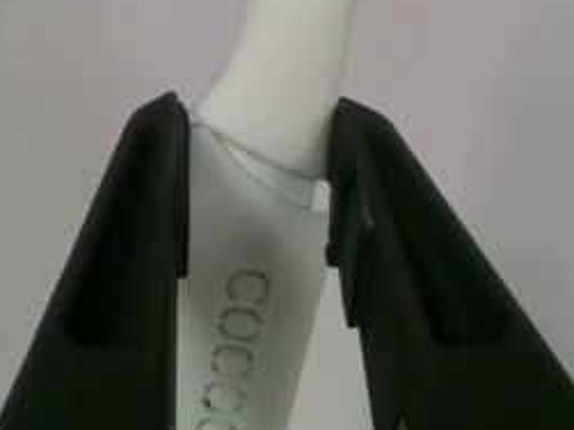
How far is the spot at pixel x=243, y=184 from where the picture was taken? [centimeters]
11.2 centimeters
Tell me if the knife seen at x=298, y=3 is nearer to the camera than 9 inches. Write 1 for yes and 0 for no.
1
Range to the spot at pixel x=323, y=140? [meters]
0.113 meters
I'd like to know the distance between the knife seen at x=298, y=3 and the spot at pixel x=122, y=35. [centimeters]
19.5 centimeters
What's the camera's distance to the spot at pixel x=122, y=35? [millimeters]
281 millimeters
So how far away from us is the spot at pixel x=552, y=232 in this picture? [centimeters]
25.7 centimeters
